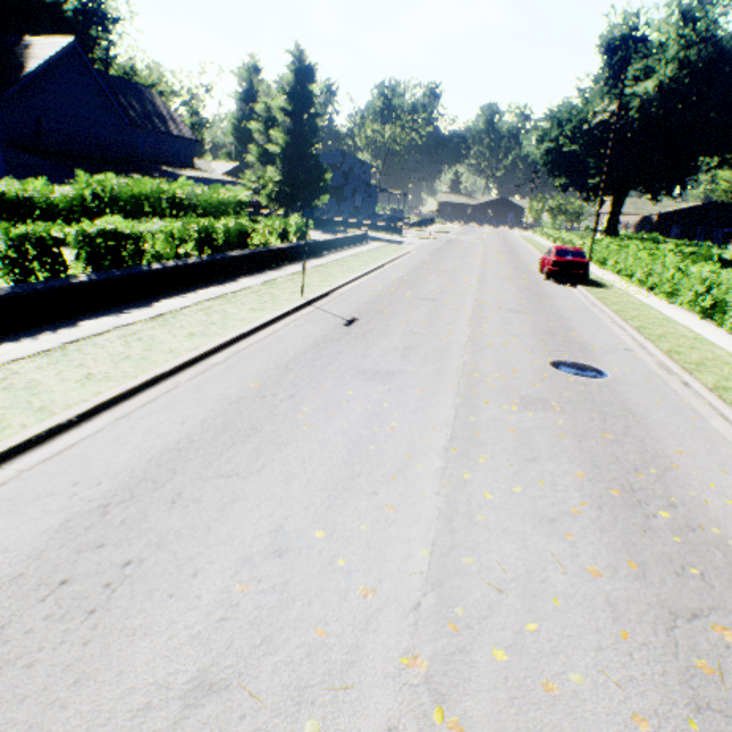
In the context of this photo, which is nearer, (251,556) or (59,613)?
(59,613)

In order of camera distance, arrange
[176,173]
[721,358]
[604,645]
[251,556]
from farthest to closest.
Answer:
1. [176,173]
2. [721,358]
3. [251,556]
4. [604,645]

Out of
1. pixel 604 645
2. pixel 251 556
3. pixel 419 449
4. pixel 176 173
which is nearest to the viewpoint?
pixel 604 645

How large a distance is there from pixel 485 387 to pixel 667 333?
28.2 feet

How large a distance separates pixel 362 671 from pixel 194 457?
3.09m

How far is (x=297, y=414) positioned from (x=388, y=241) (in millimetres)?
32293

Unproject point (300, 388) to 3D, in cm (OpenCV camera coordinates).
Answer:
(-103, 32, 797)

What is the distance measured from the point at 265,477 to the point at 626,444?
5.00 meters

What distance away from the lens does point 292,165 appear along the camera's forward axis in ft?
154

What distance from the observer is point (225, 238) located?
1697 cm

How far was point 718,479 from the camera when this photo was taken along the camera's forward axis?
6556mm

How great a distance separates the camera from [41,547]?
13.9ft

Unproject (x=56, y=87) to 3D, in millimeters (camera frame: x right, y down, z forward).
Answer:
(-19883, -17879, 30566)

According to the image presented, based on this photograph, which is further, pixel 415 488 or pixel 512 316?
pixel 512 316

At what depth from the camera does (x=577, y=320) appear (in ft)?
50.7

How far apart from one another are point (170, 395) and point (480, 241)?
46263mm

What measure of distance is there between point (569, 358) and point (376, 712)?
9.34 m

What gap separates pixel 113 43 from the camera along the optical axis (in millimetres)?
46520

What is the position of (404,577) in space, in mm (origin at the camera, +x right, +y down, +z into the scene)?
(313, 1686, 4339)

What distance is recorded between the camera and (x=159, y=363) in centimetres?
810

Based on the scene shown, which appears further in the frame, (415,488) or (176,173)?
(176,173)

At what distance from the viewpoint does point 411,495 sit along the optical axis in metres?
5.48

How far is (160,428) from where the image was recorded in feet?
20.7
